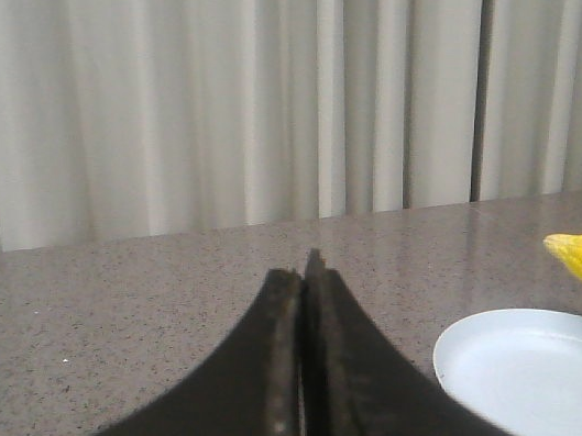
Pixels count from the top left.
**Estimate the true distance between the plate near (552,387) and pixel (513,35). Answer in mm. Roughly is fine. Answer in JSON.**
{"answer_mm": 555}

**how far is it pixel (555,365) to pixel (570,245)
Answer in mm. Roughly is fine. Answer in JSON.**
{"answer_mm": 96}

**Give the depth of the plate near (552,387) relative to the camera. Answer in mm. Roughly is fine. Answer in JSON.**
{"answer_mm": 407}

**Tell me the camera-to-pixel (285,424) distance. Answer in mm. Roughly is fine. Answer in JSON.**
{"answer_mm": 65}

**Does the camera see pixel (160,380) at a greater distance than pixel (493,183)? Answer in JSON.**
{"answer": false}

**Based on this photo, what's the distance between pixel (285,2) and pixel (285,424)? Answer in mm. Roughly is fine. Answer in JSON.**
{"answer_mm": 717}

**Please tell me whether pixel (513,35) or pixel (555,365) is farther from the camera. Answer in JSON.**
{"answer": "pixel (513,35)"}

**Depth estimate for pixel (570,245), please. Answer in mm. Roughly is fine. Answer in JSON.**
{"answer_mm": 439}

